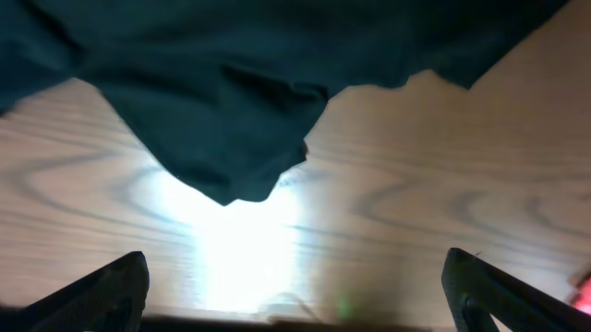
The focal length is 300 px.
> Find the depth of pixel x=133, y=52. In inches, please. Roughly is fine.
9 in.
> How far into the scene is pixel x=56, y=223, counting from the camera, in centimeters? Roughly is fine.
29 cm.
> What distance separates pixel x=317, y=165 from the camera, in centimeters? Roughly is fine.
28 cm.
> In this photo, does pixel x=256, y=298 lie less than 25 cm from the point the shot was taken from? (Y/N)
N.
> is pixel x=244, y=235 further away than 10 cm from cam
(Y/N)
Y.
